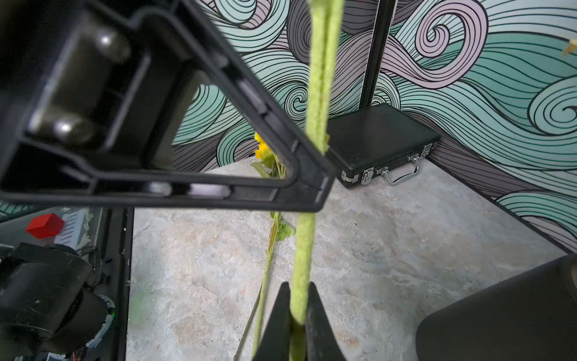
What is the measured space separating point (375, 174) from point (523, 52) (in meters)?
0.334

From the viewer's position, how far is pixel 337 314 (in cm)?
31.2

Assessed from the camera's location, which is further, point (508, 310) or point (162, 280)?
point (162, 280)

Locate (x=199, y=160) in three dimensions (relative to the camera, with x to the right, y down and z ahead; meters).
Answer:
(-0.270, -0.049, 0.578)

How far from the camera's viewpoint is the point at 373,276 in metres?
0.353

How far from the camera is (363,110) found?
63.8 centimetres

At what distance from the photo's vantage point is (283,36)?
0.499 meters

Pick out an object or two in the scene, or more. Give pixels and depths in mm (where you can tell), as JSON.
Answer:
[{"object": "long green stem", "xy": [317, 93]}, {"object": "black case", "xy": [380, 141], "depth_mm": 532}]

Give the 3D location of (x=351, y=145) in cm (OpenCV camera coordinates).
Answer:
(14.7, -7.9, 51.4)

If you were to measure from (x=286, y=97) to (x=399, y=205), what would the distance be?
407mm

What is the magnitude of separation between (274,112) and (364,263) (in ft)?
1.219

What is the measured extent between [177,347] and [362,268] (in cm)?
30.4

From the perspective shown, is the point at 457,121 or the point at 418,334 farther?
the point at 457,121

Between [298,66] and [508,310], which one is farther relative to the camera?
[298,66]

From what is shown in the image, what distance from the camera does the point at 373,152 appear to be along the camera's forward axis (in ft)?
1.626

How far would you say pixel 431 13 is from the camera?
48.6 centimetres

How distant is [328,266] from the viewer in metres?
0.363

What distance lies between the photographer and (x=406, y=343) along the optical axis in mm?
287
